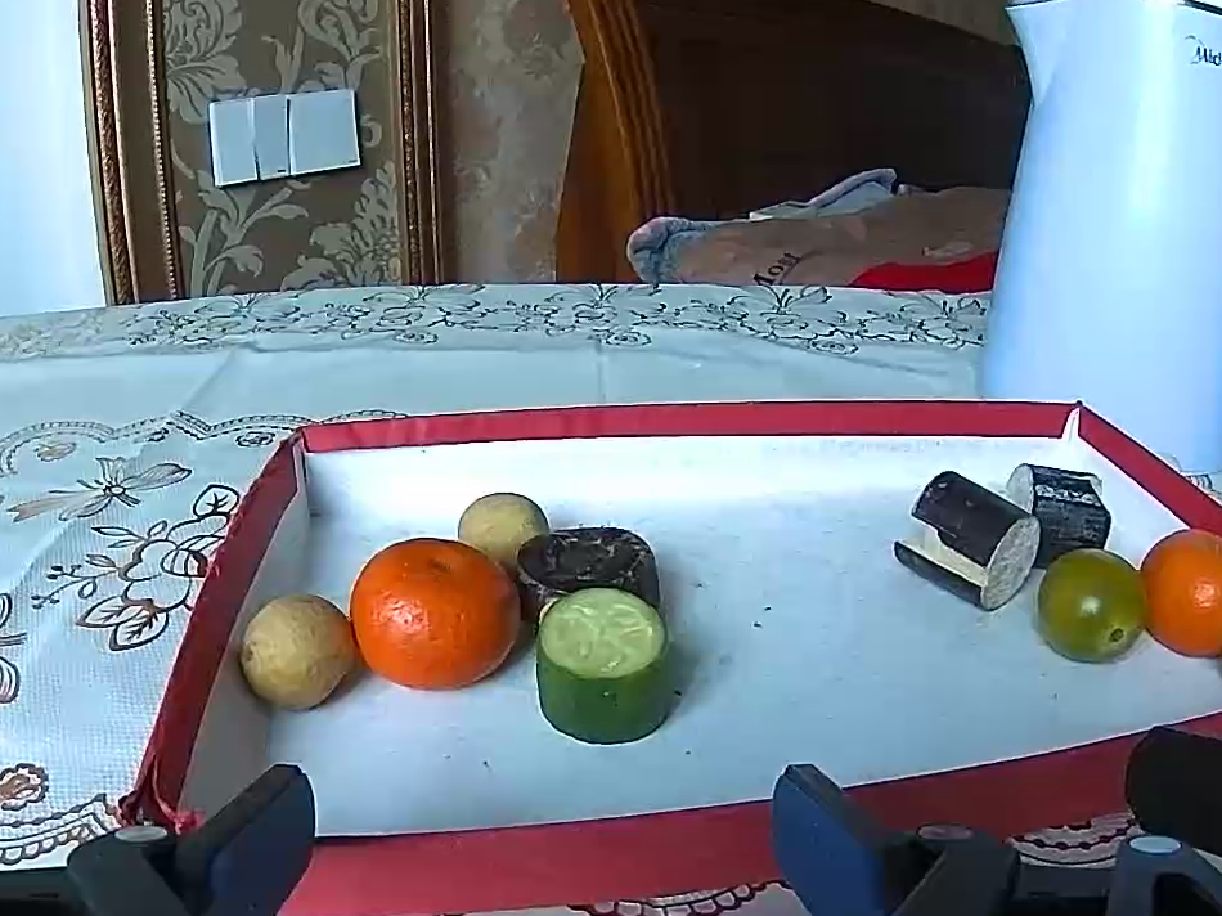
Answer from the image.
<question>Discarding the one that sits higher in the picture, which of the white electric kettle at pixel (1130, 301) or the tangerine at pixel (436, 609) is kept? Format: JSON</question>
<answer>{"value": "the tangerine"}</answer>
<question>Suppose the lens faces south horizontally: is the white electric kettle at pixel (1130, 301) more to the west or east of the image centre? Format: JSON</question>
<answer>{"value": "west"}</answer>
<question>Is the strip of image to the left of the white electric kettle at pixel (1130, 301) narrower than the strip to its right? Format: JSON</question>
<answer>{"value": "no"}</answer>
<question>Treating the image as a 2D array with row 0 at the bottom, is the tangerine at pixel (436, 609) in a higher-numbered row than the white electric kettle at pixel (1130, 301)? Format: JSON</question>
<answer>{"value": "no"}</answer>
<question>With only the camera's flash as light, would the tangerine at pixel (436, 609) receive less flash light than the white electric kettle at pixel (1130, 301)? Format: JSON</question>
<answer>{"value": "no"}</answer>
